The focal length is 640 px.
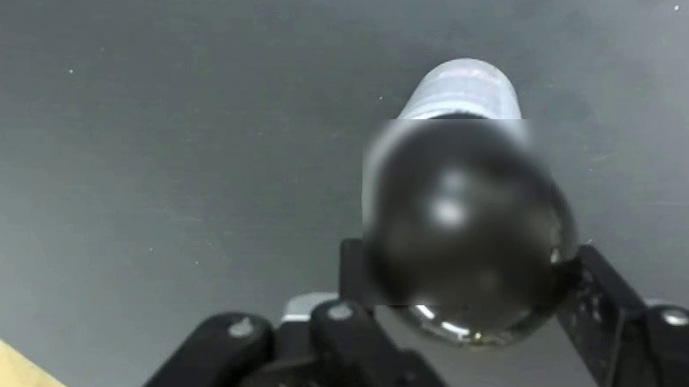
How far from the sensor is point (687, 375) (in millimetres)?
97

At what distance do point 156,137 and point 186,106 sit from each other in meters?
0.027

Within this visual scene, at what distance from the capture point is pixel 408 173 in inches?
6.43

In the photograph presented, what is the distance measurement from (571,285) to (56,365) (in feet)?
1.267

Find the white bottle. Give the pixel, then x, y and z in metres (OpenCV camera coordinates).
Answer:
[464, 86], at (0.048, -0.043, 0.255)

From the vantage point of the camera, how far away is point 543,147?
324 mm

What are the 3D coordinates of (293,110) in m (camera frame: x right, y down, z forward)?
(-0.027, -0.044, 0.343)

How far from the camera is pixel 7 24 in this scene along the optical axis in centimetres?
35.7

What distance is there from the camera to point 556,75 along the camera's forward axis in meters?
0.311

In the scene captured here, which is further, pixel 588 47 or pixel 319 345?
pixel 588 47

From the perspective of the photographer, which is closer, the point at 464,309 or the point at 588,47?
the point at 464,309

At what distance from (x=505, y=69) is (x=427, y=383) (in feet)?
0.813

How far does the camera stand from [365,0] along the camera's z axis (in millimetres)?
317

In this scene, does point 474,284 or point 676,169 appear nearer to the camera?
point 474,284

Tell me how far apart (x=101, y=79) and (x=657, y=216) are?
306mm

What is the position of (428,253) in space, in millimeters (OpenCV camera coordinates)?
(20, 15, 153)

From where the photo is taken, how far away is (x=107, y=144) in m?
0.371

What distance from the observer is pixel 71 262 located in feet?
1.323
